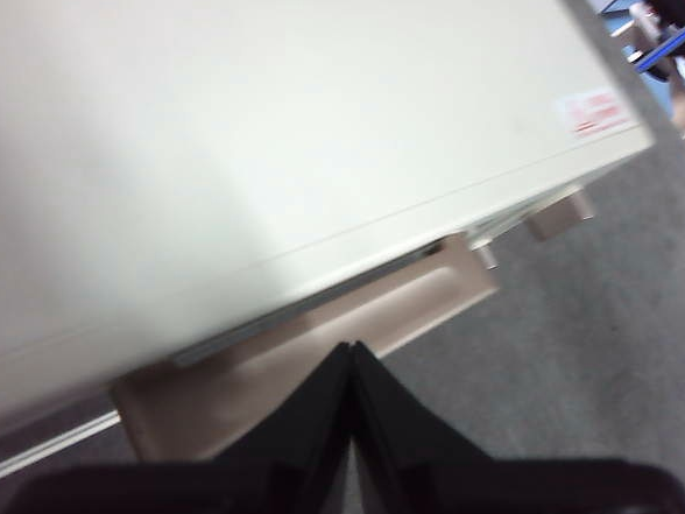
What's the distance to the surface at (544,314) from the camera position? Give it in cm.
roughly 49.7 cm
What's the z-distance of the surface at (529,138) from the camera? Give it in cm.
roughly 23.6 cm
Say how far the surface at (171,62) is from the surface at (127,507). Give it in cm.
roughly 15.0 cm
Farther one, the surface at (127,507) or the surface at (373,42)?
the surface at (373,42)
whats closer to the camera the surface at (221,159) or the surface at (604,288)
the surface at (221,159)
